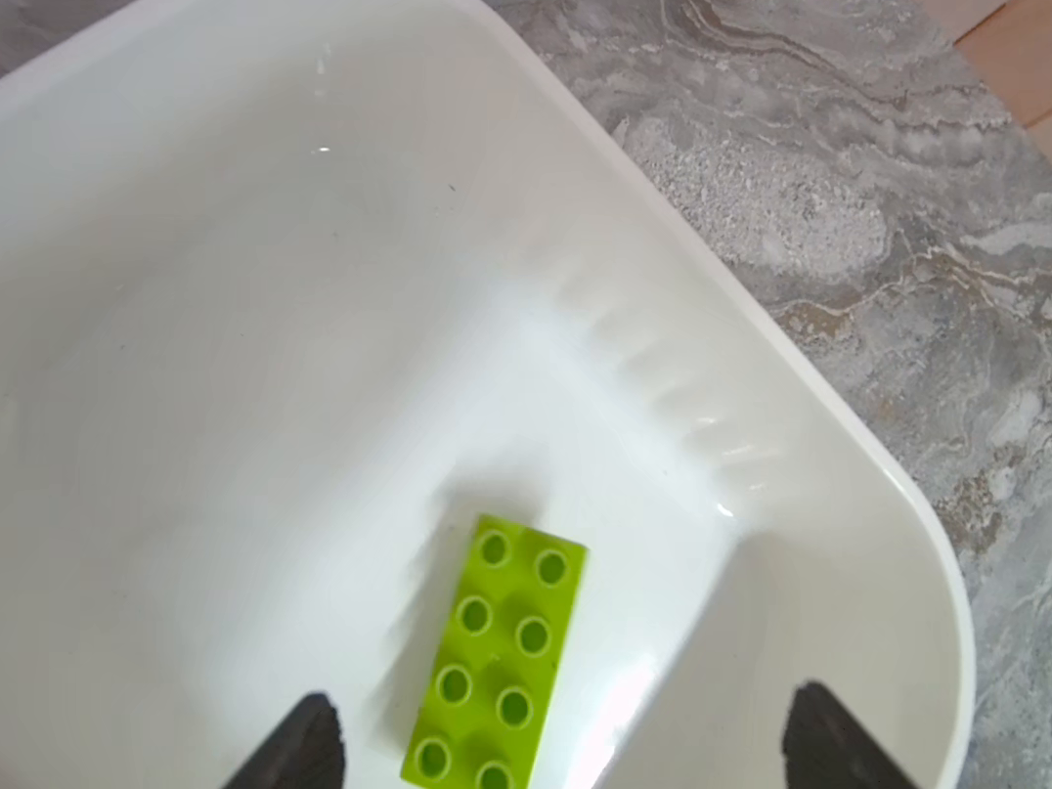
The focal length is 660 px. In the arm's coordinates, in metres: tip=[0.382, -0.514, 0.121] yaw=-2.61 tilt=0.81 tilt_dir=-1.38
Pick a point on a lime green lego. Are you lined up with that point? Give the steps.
Lime green lego: pixel (512, 610)
Going straight down, the gripper lands at: (454, 659)
Error right in the image ≈ 0.014 m
Error up in the image ≈ 0.010 m
Image right, in the arm's axes = (cos(yaw), sin(yaw)) = (cos(-2.61), sin(-2.61)) = (-0.862, -0.507)
Image up, in the arm's axes = (-sin(yaw), cos(yaw)) = (0.507, -0.862)
Move = error right × image right + error up × image up = 0.014 × (-0.862, -0.507) + 0.010 × (0.507, -0.862) = (-0.007, -0.016) m
New position = tip + move = (0.382, -0.514) + (-0.007, -0.016) = (0.375, -0.530) m
Distance to move = √((-0.007)² + (-0.016)²) = 0.017 m
Lined up (within 0.02 m)? 0.017 < 0.02, so yes
